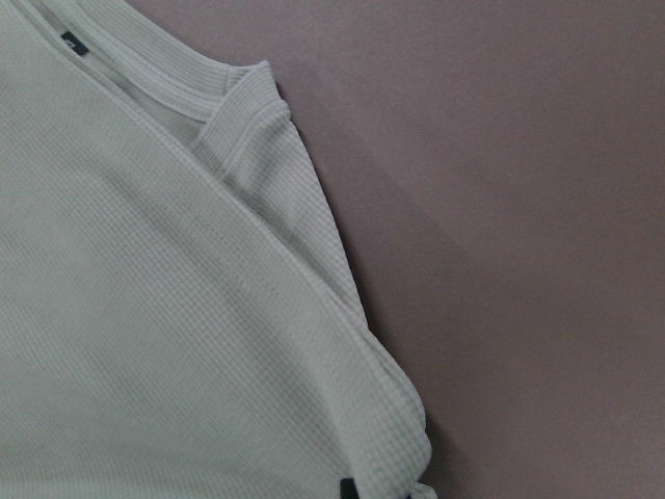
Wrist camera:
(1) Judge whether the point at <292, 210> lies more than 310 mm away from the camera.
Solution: No.
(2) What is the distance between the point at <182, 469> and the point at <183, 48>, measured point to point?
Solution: 174 mm.
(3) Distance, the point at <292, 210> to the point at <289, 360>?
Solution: 59 mm.
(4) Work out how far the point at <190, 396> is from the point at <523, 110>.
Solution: 170 mm.
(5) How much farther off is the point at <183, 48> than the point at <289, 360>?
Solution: 29 mm.
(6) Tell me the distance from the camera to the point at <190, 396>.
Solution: 187 mm.
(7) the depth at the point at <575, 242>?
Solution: 181 mm.
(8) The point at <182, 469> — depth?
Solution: 190 mm.
